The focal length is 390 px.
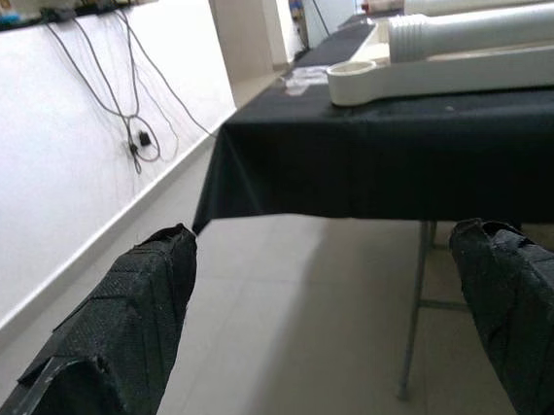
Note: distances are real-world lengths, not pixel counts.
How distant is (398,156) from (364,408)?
66.1 cm

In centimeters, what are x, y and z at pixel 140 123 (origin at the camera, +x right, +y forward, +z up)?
(-58.2, 169.0, 35.7)

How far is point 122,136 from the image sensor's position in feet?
5.248

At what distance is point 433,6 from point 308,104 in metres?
0.318

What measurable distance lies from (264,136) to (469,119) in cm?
18.2

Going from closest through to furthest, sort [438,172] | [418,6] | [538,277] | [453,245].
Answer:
[538,277] → [453,245] → [438,172] → [418,6]

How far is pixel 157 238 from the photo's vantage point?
95mm

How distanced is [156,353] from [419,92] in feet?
1.160

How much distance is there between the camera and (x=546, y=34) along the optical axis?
31.9 centimetres

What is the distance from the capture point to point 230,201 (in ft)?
1.333

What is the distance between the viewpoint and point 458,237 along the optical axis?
0.316 feet

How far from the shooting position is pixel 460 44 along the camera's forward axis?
340 mm

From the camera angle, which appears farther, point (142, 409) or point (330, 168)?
point (330, 168)

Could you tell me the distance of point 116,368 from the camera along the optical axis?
0.211ft

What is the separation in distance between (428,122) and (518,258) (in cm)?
26.9

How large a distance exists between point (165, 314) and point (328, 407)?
33.48 inches

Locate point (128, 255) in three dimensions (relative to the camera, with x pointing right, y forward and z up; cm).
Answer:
(-3.2, 8.6, -1.0)

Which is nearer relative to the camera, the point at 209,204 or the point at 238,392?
the point at 209,204

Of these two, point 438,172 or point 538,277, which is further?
point 438,172

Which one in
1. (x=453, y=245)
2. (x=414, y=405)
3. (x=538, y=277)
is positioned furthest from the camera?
(x=414, y=405)

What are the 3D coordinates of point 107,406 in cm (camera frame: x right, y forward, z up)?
(-2.7, 6.4, -3.1)

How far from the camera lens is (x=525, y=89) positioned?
332 millimetres

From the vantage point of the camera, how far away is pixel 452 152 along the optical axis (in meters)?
0.314
